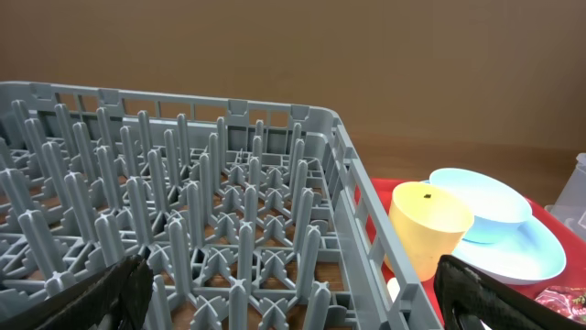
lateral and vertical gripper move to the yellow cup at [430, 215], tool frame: 146 mm right and 113 mm down
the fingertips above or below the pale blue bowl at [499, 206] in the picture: below
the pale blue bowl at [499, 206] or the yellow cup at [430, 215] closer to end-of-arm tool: yellow cup
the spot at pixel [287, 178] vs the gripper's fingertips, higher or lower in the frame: higher
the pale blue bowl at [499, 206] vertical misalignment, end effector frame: 148 mm down
